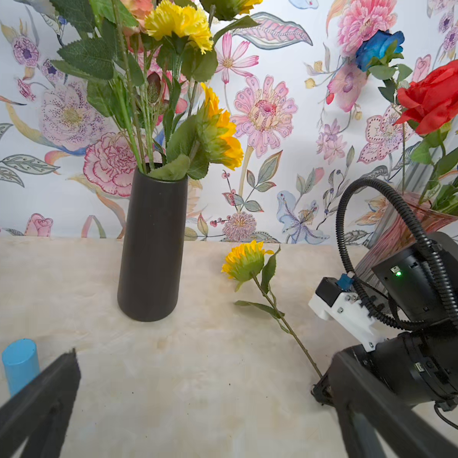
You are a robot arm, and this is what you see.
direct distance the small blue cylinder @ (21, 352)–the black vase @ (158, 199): 20.8 cm.
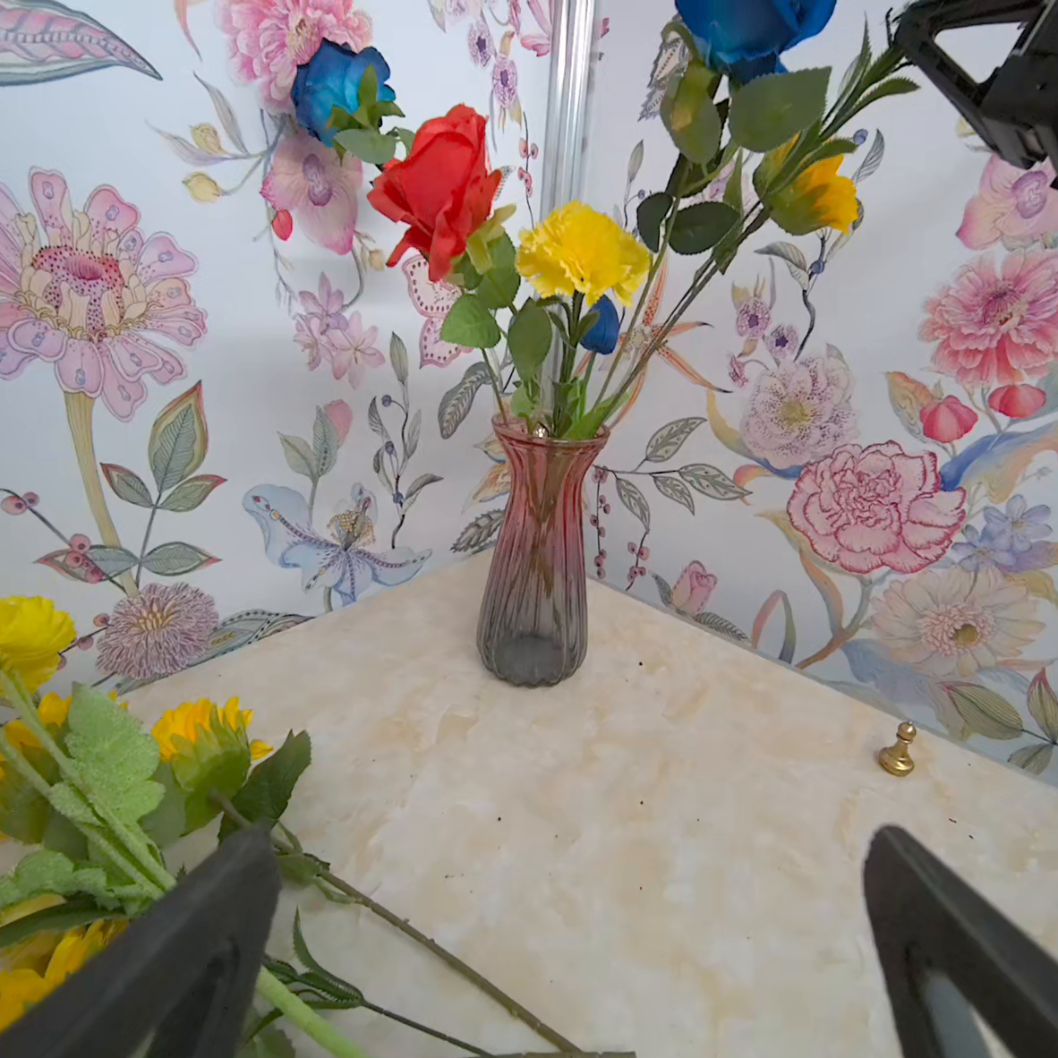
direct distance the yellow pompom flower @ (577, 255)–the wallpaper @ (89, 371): 35.7 cm.
